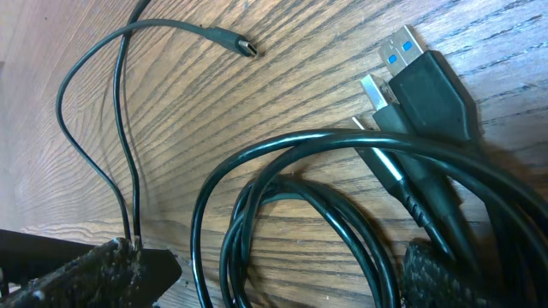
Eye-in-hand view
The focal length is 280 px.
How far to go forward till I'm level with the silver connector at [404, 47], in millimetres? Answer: 30 mm
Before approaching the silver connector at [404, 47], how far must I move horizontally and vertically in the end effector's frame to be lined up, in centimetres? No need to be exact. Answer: Right 5 cm, up 6 cm
